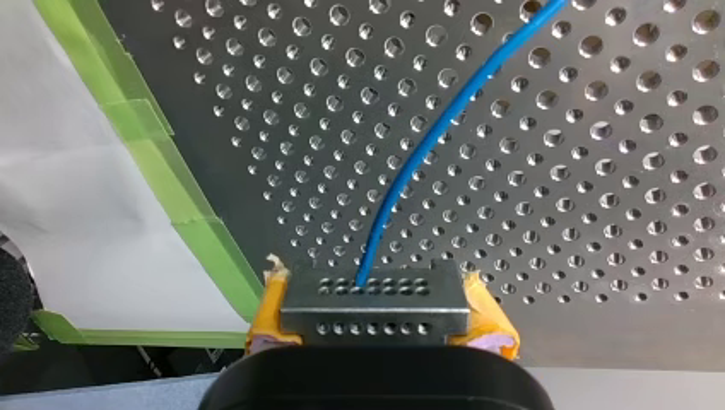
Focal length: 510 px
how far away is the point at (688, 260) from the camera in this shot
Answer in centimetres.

roughly 26.5 centimetres

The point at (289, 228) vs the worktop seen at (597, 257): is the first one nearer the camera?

nope

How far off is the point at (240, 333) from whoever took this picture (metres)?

roughly 0.453 metres

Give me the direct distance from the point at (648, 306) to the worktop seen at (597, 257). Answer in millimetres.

roughly 47 millimetres

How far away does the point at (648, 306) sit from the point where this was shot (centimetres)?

roughly 29.2 centimetres

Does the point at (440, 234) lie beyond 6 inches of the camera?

yep

